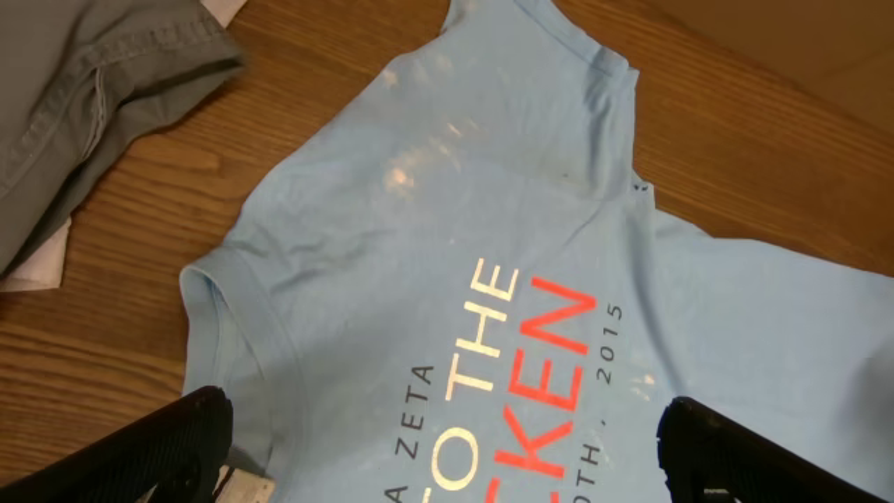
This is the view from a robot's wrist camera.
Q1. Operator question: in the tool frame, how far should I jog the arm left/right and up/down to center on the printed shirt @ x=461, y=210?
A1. right: 9 millimetres and down: 43 millimetres

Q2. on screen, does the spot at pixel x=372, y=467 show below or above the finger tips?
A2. below

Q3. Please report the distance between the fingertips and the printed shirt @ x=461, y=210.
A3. 236 millimetres

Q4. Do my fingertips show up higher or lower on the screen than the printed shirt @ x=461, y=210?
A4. lower

